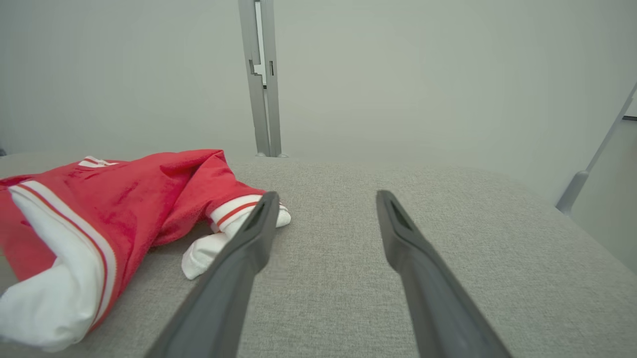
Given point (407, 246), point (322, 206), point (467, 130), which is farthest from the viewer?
point (467, 130)

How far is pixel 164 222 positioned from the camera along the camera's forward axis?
219 mm

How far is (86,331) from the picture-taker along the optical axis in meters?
0.156

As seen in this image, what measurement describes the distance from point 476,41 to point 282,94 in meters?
0.500

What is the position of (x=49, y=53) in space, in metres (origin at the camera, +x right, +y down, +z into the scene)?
(-0.754, -0.352, 0.638)

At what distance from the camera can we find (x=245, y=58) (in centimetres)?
63.0

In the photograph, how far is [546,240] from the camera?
11.11 inches

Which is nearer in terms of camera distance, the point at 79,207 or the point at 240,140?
the point at 79,207

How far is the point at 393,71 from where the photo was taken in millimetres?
625

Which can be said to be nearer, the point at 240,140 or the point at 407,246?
the point at 407,246

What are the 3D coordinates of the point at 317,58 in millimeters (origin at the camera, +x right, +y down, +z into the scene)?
(0, -306, 620)

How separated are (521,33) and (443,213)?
573 mm

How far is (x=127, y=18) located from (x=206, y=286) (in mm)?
818

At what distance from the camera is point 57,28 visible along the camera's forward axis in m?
0.604

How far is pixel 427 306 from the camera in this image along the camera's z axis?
2.46 inches

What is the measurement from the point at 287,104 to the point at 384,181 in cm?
41.9

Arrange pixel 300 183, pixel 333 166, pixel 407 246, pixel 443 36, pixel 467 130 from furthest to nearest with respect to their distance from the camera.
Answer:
1. pixel 467 130
2. pixel 443 36
3. pixel 333 166
4. pixel 300 183
5. pixel 407 246

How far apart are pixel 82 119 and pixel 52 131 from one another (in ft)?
0.472

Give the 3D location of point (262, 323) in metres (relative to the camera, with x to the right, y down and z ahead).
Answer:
(-0.043, 0.112, 0.187)

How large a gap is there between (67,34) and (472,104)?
3.630ft

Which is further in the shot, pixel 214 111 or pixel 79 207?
pixel 214 111

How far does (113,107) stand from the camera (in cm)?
71.2

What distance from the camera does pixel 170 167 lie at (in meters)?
0.244
